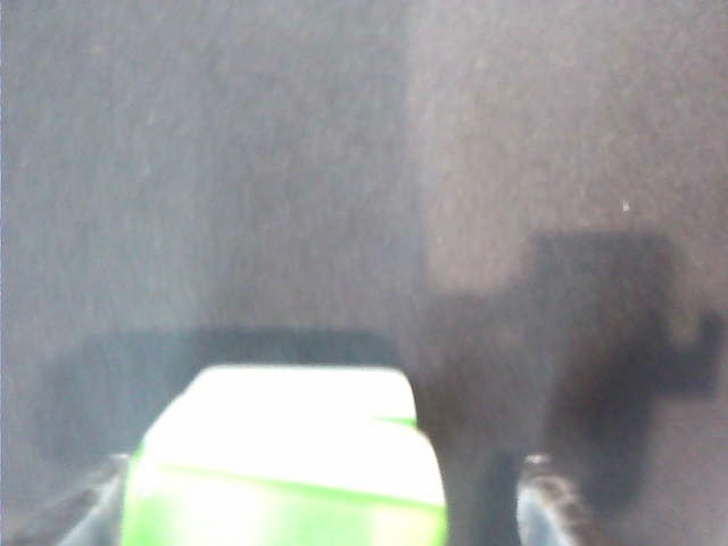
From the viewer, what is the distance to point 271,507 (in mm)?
71

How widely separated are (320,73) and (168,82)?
29 millimetres

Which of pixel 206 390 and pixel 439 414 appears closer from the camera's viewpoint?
pixel 206 390

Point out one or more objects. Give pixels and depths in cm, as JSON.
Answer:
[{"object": "tile", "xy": [286, 466], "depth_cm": 7.4}]

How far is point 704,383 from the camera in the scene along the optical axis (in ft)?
0.369

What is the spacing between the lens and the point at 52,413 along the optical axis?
0.380 ft

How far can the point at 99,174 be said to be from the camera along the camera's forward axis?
0.340 feet

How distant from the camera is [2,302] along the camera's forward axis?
4.31 inches

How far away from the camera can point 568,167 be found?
10.3 centimetres

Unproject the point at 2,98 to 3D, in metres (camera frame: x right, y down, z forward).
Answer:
(-0.072, -0.034, 0.100)

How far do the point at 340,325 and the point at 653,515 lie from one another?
0.085 m

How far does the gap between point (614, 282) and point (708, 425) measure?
4.0 centimetres

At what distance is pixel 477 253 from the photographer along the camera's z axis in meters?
0.107

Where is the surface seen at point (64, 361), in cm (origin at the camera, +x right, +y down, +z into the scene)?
(-6.7, 1.9, 11.3)

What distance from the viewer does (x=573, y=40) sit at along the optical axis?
0.322 feet

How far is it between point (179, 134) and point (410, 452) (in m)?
0.074
